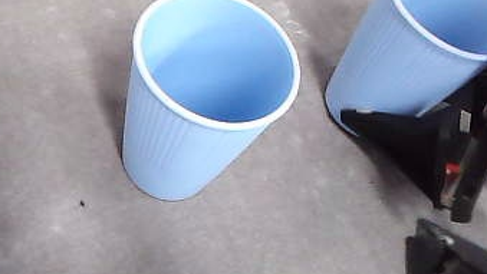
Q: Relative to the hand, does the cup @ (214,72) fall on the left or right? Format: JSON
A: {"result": "right"}
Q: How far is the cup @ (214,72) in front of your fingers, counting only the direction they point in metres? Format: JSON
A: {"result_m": 0.25}
